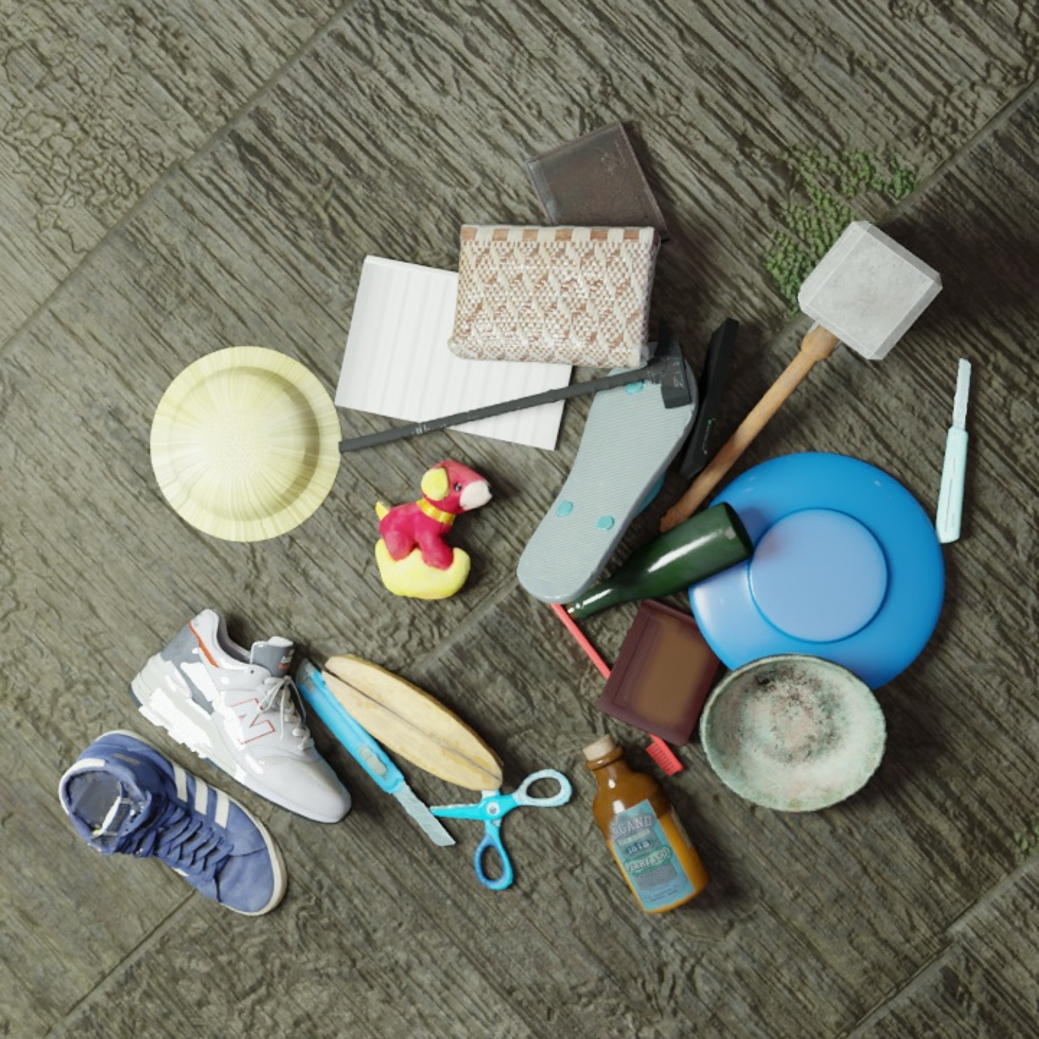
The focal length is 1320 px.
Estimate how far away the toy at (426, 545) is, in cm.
121.6
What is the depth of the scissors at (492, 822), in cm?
122.8
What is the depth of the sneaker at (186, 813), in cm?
120.8
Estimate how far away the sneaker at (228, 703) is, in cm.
121.4
